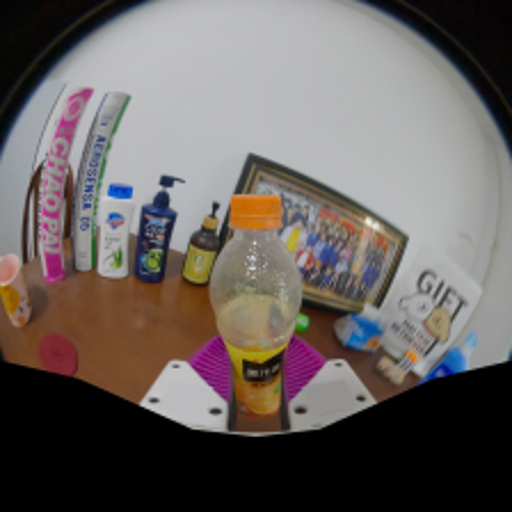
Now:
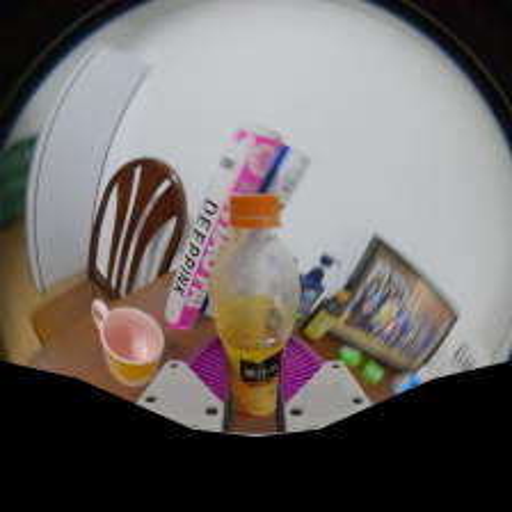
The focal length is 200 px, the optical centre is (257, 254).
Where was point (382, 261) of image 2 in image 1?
[264, 181]
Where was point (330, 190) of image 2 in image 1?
[193, 127]
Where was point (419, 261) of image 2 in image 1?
[323, 177]
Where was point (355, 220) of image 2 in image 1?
[225, 148]
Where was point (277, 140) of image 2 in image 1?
[87, 90]
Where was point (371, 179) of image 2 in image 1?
[237, 104]
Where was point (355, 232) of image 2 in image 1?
[227, 159]
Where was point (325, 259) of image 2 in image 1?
[164, 179]
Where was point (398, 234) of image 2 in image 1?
[283, 151]
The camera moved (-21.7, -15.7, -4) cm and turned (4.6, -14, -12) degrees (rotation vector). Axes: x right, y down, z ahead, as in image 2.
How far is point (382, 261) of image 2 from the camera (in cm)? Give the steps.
Same point in image 1: (264, 181)
Lens distortion: too large to triangulate
Estimated depth ≈ 54.7 cm
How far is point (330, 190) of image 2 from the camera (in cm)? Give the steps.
Same point in image 1: (193, 127)
Lens distortion: too large to triangulate
Estimated depth ≈ 58.2 cm
